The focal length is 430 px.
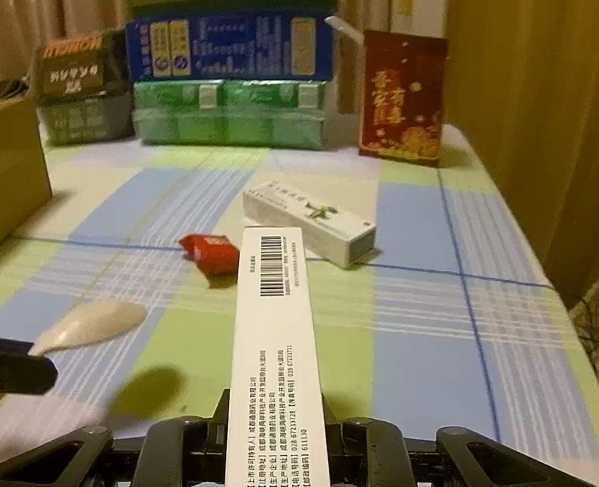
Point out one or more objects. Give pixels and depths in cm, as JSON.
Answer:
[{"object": "white medicine box", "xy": [273, 361], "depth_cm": 10.8}]

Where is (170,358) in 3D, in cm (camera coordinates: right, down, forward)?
(-8.1, 7.2, 25.9)

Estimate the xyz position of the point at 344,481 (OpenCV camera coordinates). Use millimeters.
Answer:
(11, 53, 88)

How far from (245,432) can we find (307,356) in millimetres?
27

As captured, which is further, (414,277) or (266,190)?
(266,190)

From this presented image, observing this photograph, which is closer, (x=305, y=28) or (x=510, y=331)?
(x=510, y=331)

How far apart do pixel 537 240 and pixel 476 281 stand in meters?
0.59

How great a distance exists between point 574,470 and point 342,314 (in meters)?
0.19

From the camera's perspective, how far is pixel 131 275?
335mm

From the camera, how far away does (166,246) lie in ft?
1.22

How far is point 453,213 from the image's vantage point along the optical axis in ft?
1.43

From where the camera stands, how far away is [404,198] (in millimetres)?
461

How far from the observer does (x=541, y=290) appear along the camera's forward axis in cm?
33.2

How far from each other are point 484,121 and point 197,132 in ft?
1.61

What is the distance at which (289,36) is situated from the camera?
0.50m

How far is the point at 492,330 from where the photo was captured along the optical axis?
0.946 ft

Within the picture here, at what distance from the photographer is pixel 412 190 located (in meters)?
0.48

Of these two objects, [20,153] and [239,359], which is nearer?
[239,359]
